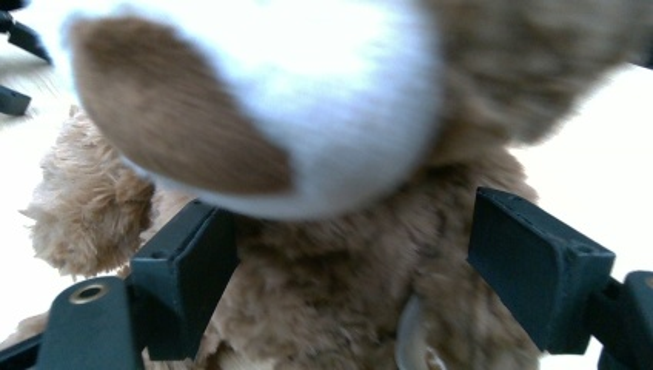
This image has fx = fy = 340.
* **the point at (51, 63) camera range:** 36 cm.
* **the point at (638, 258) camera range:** 22 cm.
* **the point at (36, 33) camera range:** 35 cm.
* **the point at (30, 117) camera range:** 30 cm.
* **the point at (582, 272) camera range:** 6 cm.
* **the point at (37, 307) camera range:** 19 cm.
